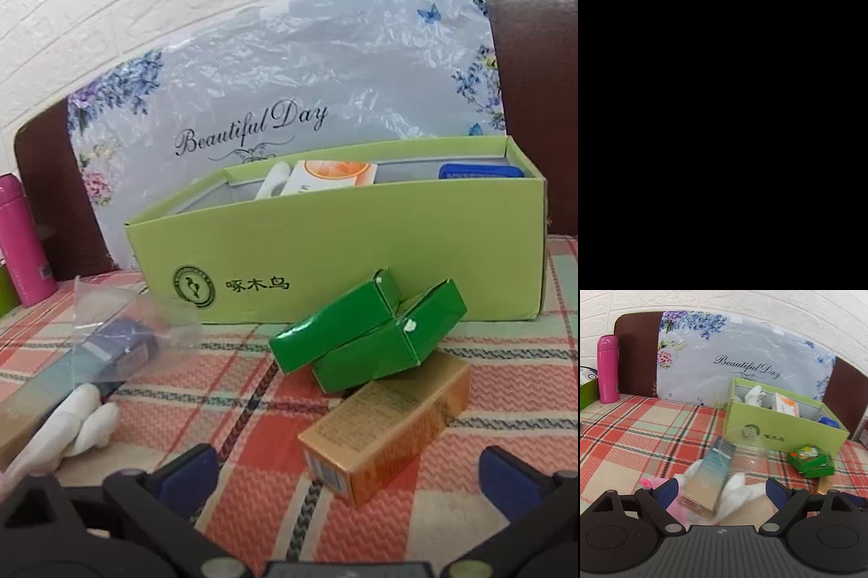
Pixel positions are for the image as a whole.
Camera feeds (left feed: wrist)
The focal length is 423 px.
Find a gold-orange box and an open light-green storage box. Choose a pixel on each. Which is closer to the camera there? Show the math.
Gold-orange box: at (391, 425), depth: about 16.5 cm
Open light-green storage box: at (346, 272), depth: about 25.1 cm
Compare the depths: 16.5 < 25.1
Answer: gold-orange box
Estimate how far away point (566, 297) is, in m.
0.254
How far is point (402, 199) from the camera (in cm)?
21.4
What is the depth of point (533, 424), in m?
0.180
